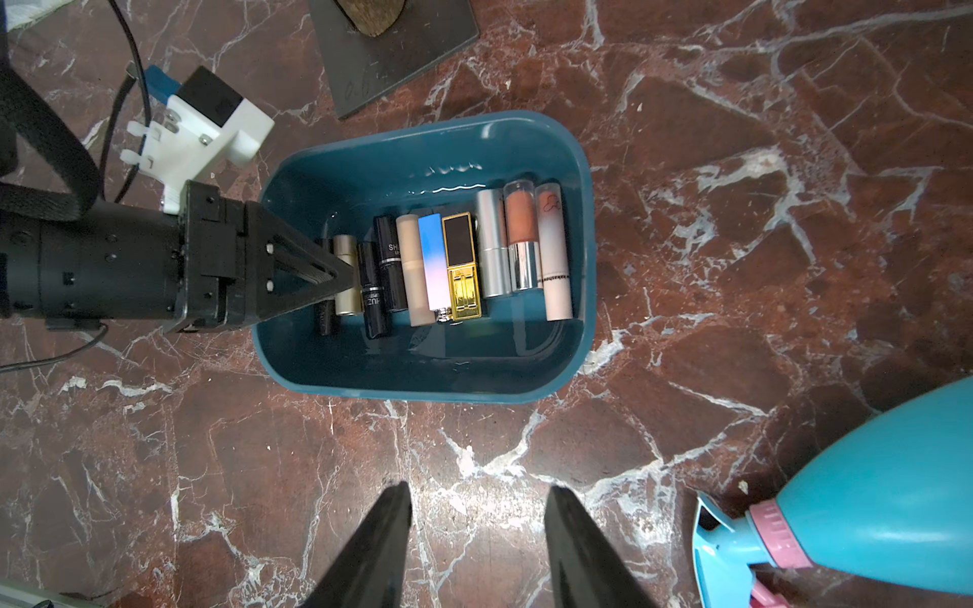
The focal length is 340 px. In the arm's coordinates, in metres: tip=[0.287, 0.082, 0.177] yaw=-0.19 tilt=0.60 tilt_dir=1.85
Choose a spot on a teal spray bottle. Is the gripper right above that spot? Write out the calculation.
Teal spray bottle: pixel (868, 500)
Going straight down, the gripper lands at: (544, 391)
Offset right in the picture ~ 0.163 m
Offset up in the picture ~ -0.033 m
Picture right, in the arm's axes = (cos(yaw), sin(yaw)) = (cos(-0.19), sin(-0.19)) = (0.982, -0.189)
Picture up, in the arm's axes = (-sin(yaw), cos(yaw)) = (0.189, 0.982)
Move = offset right * picture right + offset up * picture up = 0.163 * (0.982, -0.189) + (-0.033) * (0.189, 0.982) = (0.154, -0.063) m
New position = tip + move = (0.287, 0.082) + (0.154, -0.063) = (0.441, 0.019) m
Length of the move = sqrt(0.154**2 + (-0.063)**2) = 0.166 m
Lined up (within 0.02 m)? 0.166 >= 0.02, so no
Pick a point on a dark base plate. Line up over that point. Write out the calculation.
Dark base plate: pixel (400, 58)
Going straight down, the gripper lands at: (544, 391)
Offset right in the picture ~ -0.124 m
Offset up in the picture ~ 0.266 m
Picture right, in the arm's axes = (cos(yaw), sin(yaw)) = (cos(-0.19), sin(-0.19)) = (0.982, -0.189)
Picture up, in the arm's axes = (-sin(yaw), cos(yaw)) = (0.189, 0.982)
Move = offset right * picture right + offset up * picture up = -0.124 * (0.982, -0.189) + 0.266 * (0.189, 0.982) = (-0.071, 0.285) m
New position = tip + move = (0.287, 0.082) + (-0.071, 0.285) = (0.216, 0.367) m
Length of the move = sqrt((-0.071)**2 + 0.285**2) = 0.294 m
Already lined up (within 0.02 m)? 0.294 >= 0.02, so no
